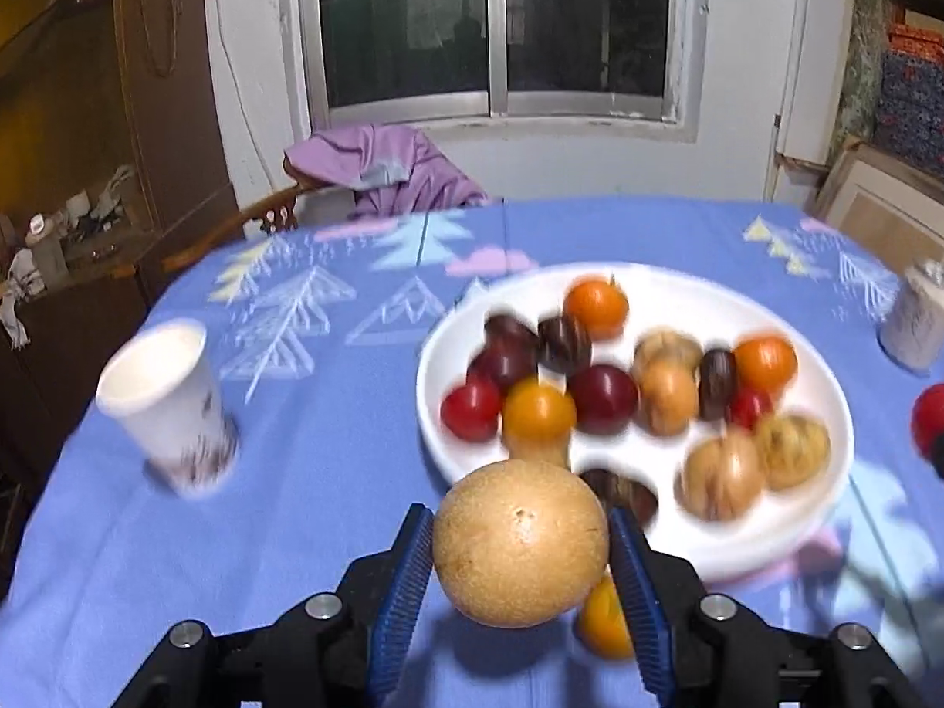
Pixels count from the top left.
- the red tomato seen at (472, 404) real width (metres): 0.032
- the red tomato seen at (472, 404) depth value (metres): 0.234
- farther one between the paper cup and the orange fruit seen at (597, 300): orange fruit
